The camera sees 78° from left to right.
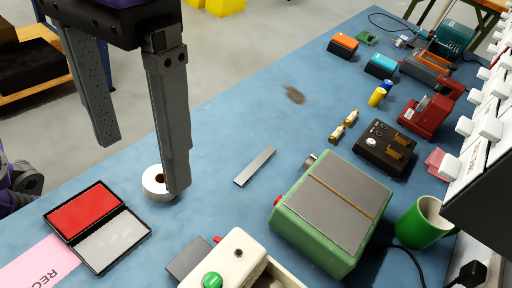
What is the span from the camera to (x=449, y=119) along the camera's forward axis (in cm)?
106.1

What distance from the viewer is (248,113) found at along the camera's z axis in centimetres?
85.3

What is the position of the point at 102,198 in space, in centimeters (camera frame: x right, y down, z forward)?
(-27.9, 9.9, 57.9)

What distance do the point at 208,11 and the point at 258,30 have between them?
1.761ft

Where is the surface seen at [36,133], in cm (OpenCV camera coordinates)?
(-119.7, -5.7, 173.7)

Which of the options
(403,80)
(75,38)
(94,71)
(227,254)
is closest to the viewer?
(75,38)

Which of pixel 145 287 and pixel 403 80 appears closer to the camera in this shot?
pixel 145 287

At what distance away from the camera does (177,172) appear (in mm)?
217

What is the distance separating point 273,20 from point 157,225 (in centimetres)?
315.4

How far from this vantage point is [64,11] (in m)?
0.172

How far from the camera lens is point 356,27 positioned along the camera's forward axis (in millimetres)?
1416

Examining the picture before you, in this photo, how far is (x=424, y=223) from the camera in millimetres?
613

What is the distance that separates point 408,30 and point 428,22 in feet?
11.524

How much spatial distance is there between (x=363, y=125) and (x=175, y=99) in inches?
32.78

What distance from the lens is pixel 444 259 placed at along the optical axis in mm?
673

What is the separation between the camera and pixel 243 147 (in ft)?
2.507

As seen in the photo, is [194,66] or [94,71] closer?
[94,71]

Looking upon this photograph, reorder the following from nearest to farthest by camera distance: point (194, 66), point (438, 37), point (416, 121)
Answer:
point (416, 121), point (438, 37), point (194, 66)

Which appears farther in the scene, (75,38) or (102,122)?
(102,122)

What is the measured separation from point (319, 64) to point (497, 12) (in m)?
1.875

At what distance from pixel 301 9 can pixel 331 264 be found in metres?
3.655

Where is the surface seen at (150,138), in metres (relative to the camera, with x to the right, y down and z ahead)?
(-0.238, -0.012, 0.719)

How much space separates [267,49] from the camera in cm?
291.7
